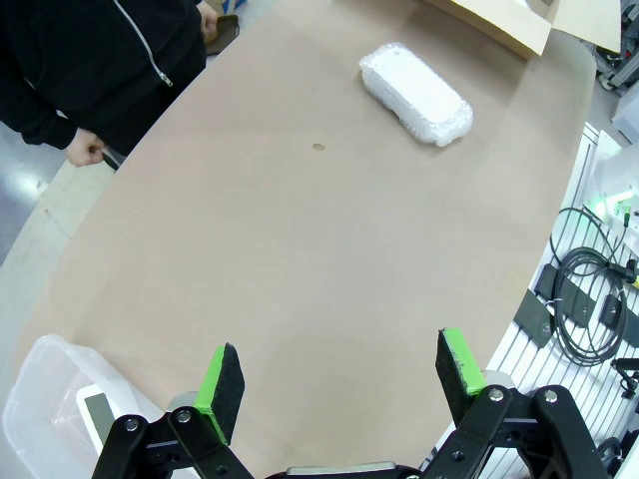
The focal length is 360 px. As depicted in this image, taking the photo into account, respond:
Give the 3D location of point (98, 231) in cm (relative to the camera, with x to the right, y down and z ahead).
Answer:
(-32.8, -1.9, 47.1)

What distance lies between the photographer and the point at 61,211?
141.9 cm

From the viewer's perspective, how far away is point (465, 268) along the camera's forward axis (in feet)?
1.496

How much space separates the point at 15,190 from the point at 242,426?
1.957 metres

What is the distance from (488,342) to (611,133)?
6.328 ft

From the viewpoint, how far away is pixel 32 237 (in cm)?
139.4

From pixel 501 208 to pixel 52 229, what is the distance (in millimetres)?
1794

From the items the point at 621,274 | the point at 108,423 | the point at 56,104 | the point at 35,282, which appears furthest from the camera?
the point at 35,282

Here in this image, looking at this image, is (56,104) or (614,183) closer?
(56,104)

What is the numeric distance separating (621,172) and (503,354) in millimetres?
483

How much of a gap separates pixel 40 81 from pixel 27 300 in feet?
4.707

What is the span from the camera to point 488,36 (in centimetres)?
54.2

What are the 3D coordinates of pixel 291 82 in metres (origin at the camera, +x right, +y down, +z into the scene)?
(-0.042, -0.248, 0.517)

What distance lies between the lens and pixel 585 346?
56.2cm

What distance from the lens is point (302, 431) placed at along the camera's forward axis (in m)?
0.415

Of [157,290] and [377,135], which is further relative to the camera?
[377,135]

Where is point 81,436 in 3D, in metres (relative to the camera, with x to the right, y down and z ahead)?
(-0.358, 0.291, 0.406)

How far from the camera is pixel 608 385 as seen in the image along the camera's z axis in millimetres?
544

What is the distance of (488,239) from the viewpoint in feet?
1.524

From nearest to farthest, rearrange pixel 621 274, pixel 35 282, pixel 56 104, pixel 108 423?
pixel 108 423
pixel 56 104
pixel 621 274
pixel 35 282

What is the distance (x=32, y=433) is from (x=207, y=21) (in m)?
0.843

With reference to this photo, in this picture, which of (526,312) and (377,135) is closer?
(377,135)

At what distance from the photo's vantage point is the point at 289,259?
461 millimetres
